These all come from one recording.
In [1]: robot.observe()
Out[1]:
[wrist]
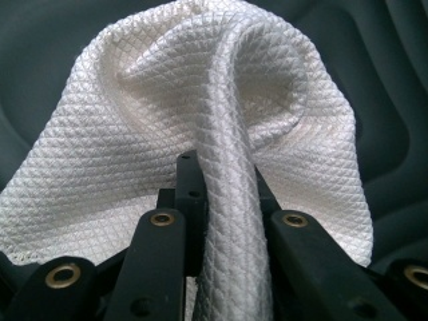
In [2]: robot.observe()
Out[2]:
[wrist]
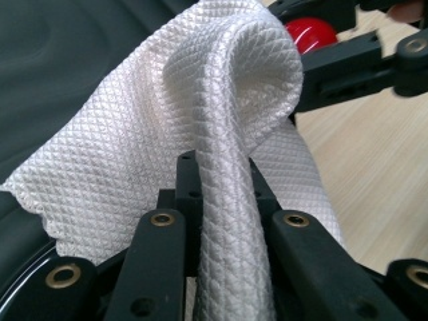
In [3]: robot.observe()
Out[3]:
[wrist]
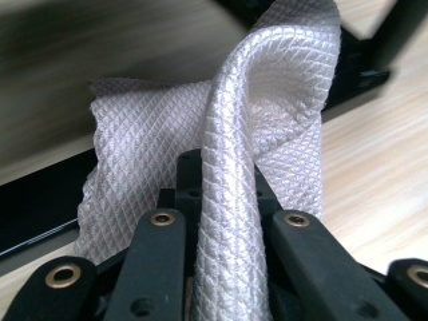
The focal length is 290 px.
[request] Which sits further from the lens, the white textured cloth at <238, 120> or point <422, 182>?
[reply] Point <422, 182>, by depth.
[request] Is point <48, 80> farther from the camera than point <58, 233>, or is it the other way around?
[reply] It's point <48, 80>.
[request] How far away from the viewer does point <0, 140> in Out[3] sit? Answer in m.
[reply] I'd estimate 0.125 m.
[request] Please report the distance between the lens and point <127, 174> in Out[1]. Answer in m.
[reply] Approximately 0.150 m.
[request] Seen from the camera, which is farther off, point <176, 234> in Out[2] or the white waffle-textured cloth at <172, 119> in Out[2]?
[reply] My answer is the white waffle-textured cloth at <172, 119> in Out[2].
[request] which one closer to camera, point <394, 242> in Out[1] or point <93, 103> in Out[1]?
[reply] Point <93, 103> in Out[1], I think.
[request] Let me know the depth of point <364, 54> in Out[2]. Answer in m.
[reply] It's about 0.102 m away.
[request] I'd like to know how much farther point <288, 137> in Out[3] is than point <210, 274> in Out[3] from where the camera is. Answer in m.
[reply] 0.052 m.
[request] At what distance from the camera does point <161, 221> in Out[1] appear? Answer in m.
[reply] Roughly 0.076 m.
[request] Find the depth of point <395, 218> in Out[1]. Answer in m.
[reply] Around 0.270 m.
